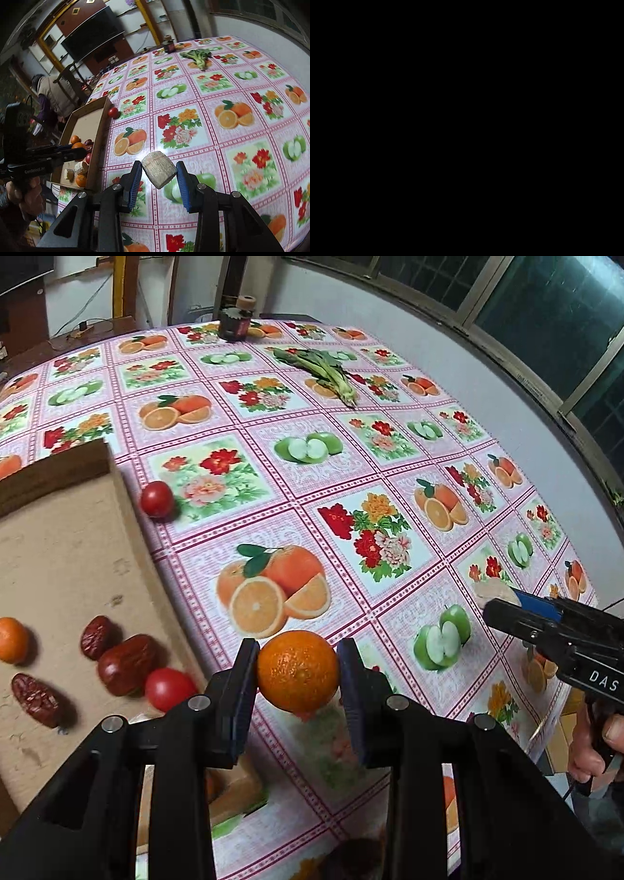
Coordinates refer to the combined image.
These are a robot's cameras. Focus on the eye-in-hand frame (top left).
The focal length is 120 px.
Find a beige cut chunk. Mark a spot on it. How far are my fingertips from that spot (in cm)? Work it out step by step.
Where the fingertips would meet: at (159, 166), depth ≈ 12.9 cm
Beige cut chunk: at (159, 169), depth ≈ 10.7 cm
Ahead = object depth − fingertip depth = 10.7 − 12.9 = -2.2 cm
Right of the fingertips ≈ 0.0 cm
Down from the fingertips ≈ -0.3 cm
Straight-line distance = √(ahead² + right² + down²) = √((-2.2)² + 0.0² + (-0.3)²) = 2.2 cm
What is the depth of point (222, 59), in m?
0.331
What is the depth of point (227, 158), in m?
0.178
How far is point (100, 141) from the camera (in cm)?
29.6
